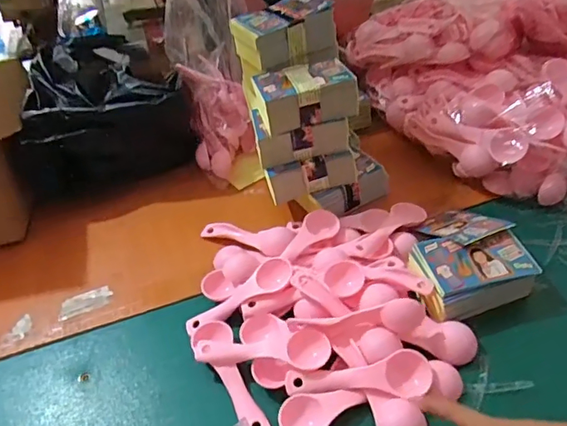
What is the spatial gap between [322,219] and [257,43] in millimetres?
188

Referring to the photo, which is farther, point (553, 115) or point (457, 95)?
point (457, 95)

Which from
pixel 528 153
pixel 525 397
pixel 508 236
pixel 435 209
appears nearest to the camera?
pixel 525 397

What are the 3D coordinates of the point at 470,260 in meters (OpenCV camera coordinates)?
(0.168, 0.043, 0.438)

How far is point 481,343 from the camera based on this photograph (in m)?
0.42

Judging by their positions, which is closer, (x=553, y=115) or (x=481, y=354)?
(x=481, y=354)

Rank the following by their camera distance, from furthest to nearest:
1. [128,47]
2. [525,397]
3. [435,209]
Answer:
[128,47], [435,209], [525,397]

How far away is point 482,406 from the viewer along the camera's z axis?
1.241ft

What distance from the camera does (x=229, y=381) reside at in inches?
16.08

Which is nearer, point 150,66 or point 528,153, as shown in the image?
point 528,153

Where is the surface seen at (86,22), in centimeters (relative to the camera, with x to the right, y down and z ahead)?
(-31.0, -29.9, 76.5)

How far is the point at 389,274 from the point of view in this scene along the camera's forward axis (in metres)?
0.44

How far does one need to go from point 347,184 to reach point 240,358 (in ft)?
0.71

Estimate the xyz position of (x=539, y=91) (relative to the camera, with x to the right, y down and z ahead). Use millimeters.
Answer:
(255, -120, 486)

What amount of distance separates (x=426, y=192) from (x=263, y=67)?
245mm

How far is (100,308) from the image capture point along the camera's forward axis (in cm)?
48.4

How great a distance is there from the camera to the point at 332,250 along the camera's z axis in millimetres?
476

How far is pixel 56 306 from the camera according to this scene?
0.49 metres

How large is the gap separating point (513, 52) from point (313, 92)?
0.30 metres

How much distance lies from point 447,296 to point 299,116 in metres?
0.21

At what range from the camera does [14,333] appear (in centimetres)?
47.2

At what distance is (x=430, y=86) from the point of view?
0.60m

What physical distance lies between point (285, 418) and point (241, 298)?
0.11m
